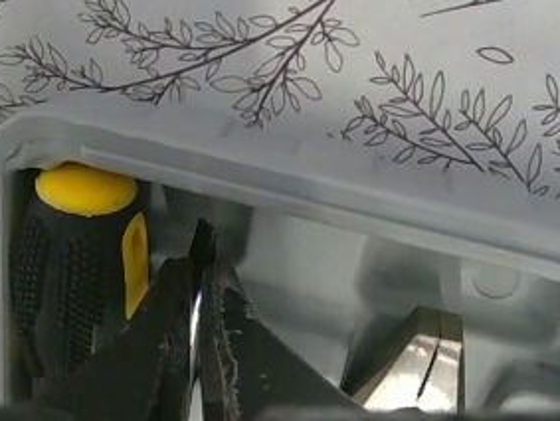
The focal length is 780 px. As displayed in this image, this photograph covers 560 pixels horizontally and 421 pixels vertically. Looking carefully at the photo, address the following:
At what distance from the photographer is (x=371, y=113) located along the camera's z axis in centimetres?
14.0

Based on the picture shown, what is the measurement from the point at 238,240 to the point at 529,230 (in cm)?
5.5

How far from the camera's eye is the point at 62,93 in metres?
0.149

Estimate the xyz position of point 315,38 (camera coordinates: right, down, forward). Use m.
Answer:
(0.006, -0.030, 0.135)

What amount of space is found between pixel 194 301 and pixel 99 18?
5.5cm

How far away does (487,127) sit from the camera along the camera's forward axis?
0.138 metres

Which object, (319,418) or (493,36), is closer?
(319,418)

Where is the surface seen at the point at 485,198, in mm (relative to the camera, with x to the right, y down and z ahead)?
(35, -2, 137)

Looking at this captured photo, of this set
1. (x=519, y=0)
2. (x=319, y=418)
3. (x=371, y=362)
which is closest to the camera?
(x=319, y=418)

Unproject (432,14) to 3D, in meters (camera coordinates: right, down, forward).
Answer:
(0.025, -0.032, 0.129)

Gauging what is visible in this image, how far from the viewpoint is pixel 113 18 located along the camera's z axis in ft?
0.457

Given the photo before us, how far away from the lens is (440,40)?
0.132 meters

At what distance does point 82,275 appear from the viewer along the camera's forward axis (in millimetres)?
139

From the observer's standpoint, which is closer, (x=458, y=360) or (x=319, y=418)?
(x=319, y=418)

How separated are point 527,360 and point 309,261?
0.045 metres

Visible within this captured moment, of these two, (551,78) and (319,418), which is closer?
(319,418)

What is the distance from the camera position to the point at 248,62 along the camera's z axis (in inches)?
5.48

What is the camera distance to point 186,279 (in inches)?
5.16

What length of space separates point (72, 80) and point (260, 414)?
92mm

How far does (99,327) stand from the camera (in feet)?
0.476

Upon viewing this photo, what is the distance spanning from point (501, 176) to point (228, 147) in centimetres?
4.9

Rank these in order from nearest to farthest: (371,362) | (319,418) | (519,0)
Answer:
(319,418) < (519,0) < (371,362)

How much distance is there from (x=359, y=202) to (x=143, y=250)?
0.143ft
